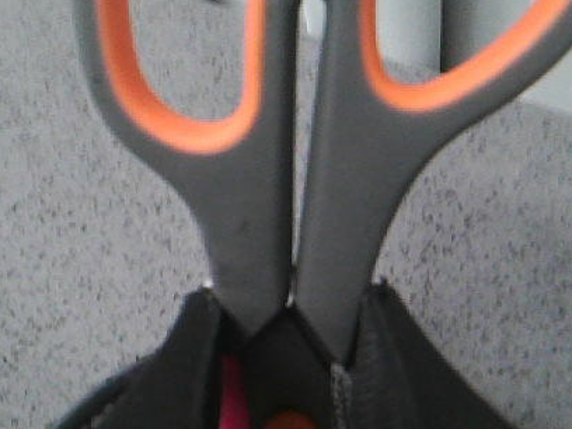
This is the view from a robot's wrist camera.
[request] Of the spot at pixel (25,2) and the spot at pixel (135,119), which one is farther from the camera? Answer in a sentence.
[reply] Between the spot at pixel (135,119) and the spot at pixel (25,2), the greater distance from the camera belongs to the spot at pixel (25,2).
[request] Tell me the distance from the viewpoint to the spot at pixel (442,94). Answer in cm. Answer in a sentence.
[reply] The spot at pixel (442,94) appears at a camera distance of 9.1 centimeters.
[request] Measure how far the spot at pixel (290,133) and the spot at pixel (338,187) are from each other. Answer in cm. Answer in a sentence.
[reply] The real-world distance between the spot at pixel (290,133) and the spot at pixel (338,187) is approximately 1.0 centimeters.
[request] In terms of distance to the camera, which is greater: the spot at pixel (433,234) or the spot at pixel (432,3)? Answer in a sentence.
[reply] Out of the spot at pixel (433,234) and the spot at pixel (432,3), the one further from the camera is the spot at pixel (432,3).
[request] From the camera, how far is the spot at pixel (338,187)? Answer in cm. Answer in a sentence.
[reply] The camera is separated from the spot at pixel (338,187) by 9.8 centimeters.
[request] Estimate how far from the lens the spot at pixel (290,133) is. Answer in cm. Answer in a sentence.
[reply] By my estimate, the spot at pixel (290,133) is 9.6 centimeters from the camera.
